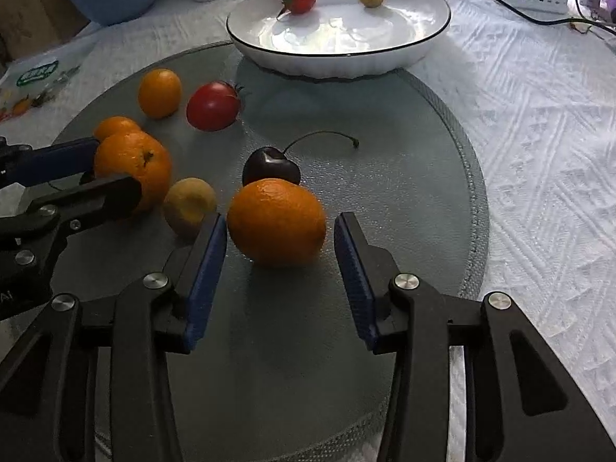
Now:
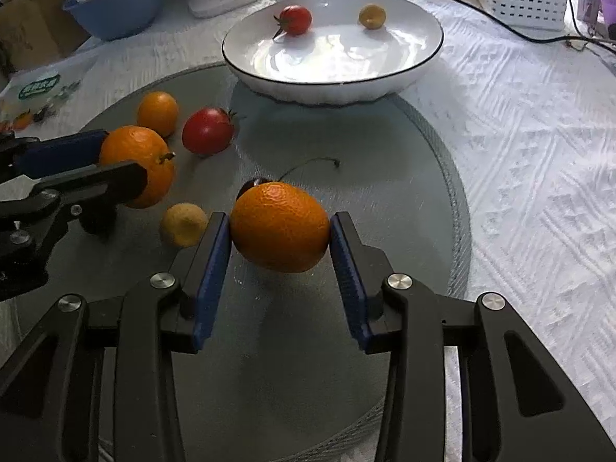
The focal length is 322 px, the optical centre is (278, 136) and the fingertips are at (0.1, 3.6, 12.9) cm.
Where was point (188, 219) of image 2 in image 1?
[195, 194]
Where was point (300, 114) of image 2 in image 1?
[307, 88]
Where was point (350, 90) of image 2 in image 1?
[358, 64]
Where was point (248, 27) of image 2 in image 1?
[251, 7]
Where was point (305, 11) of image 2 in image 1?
out of view
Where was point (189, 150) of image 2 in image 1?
[194, 127]
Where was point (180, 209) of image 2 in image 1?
[185, 185]
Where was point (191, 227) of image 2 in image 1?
[197, 202]
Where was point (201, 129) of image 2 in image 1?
[205, 104]
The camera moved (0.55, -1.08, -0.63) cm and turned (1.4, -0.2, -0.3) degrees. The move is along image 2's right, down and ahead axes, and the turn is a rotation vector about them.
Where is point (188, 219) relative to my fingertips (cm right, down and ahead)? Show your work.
In image 1: (195, 194)
Lens distortion: too large to triangulate
Depth by eye ≈ 14.9 cm
Right of the camera ≈ -4.4 cm
Down from the camera ≈ 4.1 cm
From the fingertips = (right, down, depth) − fingertips = (-4.4, 4.1, 14.9) − (0.1, 3.6, 12.9) = (-4.5, 0.5, 2.0) cm
If I closed now, would that point be between the fingertips? no
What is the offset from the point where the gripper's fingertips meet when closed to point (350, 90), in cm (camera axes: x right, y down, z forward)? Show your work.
In image 1: (358, 64)
Lens distortion: too large to triangulate
Depth by eye ≈ 18.4 cm
Right of the camera = (x − centre x) × depth ÷ focal length = (350 − 278) × 18.4 ÷ 322 = 4.1 cm
Down from the camera = (y − centre y) × depth ÷ focal length = (90 − 136) × 18.4 ÷ 322 = -2.6 cm
From the fingertips = (right, down, depth) − fingertips = (4.1, -2.6, 18.4) − (0.1, 3.6, 12.9) = (4.0, -6.2, 5.5) cm
If I closed now, would that point be between the fingertips? no
